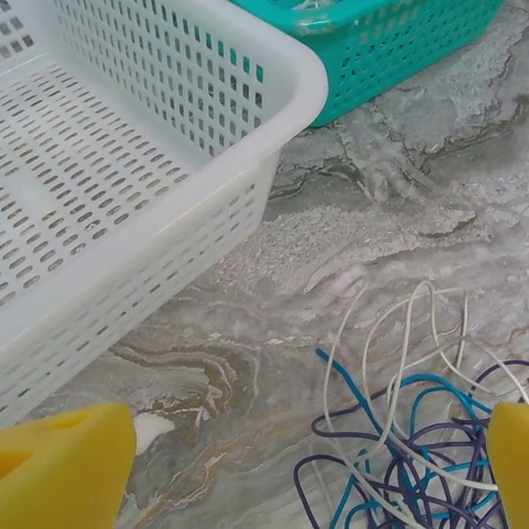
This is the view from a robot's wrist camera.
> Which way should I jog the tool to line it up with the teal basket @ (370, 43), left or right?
Confirmed: right.
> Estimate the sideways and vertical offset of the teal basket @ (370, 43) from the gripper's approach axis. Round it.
Shift 1 in to the right and 3 in up.
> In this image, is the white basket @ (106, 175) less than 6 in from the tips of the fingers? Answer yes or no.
No
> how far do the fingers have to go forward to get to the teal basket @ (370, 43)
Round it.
Roughly 9 in ahead of the tips.
